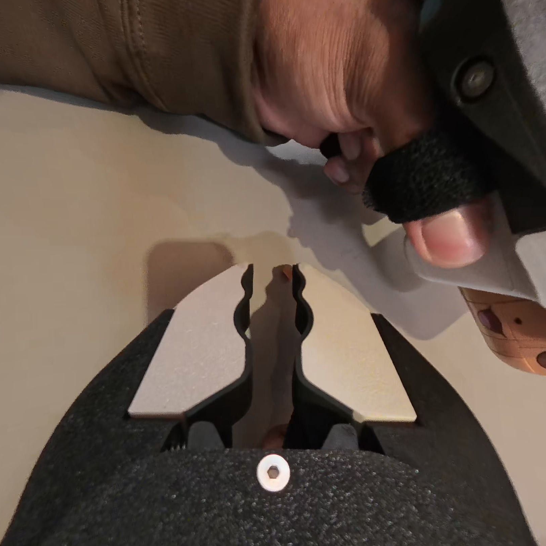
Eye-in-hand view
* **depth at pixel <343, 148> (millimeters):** 134
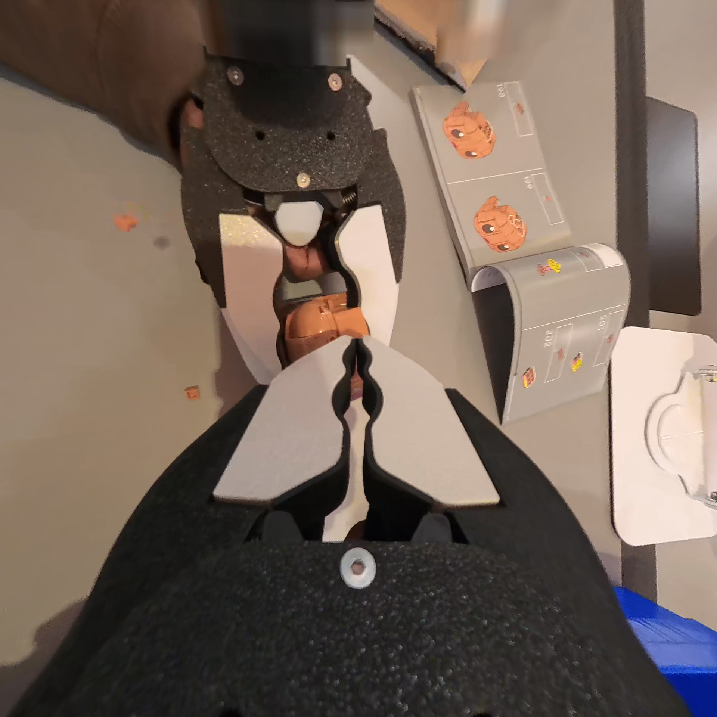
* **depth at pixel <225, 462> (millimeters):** 71
